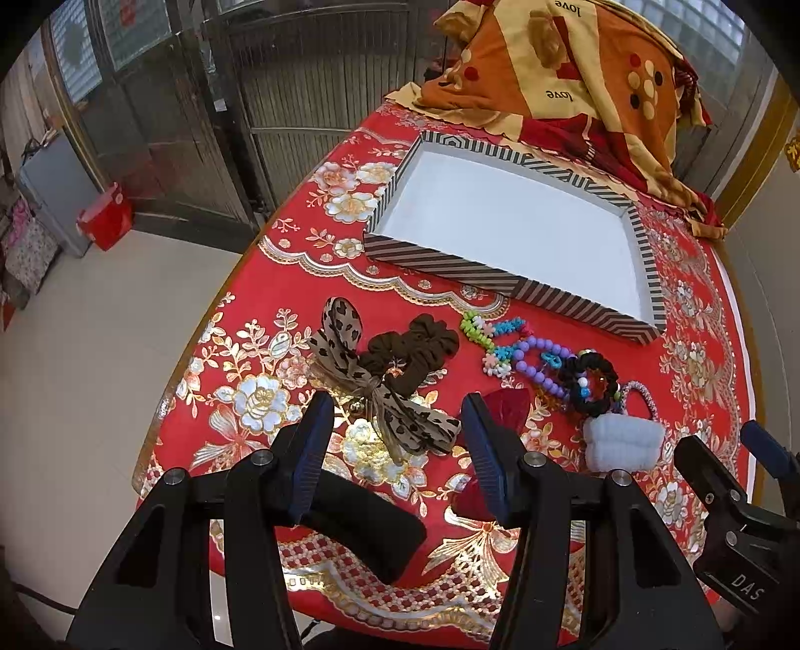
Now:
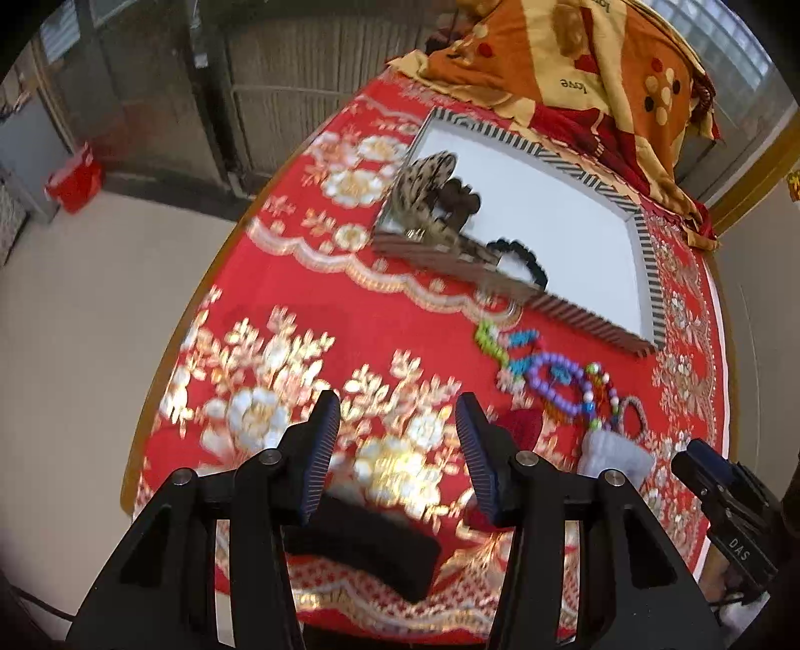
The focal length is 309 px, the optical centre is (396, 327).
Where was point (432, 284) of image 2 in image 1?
[420, 283]
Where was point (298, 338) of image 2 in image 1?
[298, 333]
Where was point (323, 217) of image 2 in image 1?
[325, 233]
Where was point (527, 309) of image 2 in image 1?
[514, 300]
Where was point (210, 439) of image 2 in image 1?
[217, 420]
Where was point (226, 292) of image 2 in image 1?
[239, 296]
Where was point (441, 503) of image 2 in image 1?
[429, 486]
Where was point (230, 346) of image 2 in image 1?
[240, 341]
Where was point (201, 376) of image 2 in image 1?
[214, 366]
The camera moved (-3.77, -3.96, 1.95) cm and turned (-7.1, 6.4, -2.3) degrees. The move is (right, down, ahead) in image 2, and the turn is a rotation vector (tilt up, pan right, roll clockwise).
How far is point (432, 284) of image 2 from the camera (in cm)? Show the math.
Same point in image 1: (420, 283)
Lens distortion: small
Corrected for the turn = (420, 283) rotated by (7.1, -6.4, 2.3) degrees = (388, 244)
Parallax in x = 388 - 432 = -44 px
Pixels from centre = 388 - 396 = -8 px
Depth = (focal length * move right - pixels from centre * move ahead) / parallax = (309 * (-3.77) - (-8) * 1.95) / (-44) = (-1164.93 - (-15.6)) / (-44) = -1149.33 / (-44) = 26.1 cm
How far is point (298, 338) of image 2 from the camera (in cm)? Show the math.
Same point in image 1: (298, 333)
Lens distortion: small
Corrected for the turn = (298, 333) rotated by (7.1, -6.4, 2.3) degrees = (258, 289)
Parallax in y = 289 - 338 = -49 px
Pixels from centre = 289 - 327 = -38 px
Depth = (focal length * move down - pixels from centre * move ahead) / parallax = (309 * (-3.96) - (-38) * 1.95) / (-49) = (-1223.64 - (-74.1)) / (-49) = -1149.54 / (-49) = 23.5 cm
